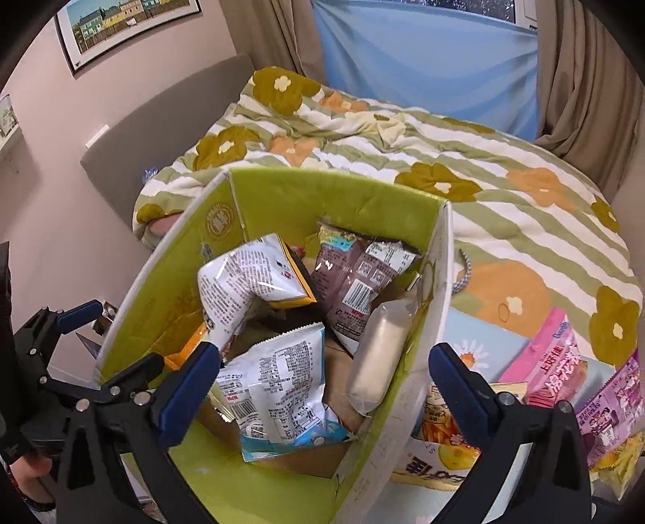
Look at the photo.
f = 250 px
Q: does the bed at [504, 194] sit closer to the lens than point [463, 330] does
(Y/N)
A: N
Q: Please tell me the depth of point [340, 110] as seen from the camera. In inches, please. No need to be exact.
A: 33
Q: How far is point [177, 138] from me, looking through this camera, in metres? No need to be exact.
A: 0.86
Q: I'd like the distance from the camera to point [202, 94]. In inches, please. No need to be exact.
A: 34
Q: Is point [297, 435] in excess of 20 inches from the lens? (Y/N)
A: N
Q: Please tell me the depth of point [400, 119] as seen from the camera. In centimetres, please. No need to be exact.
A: 78
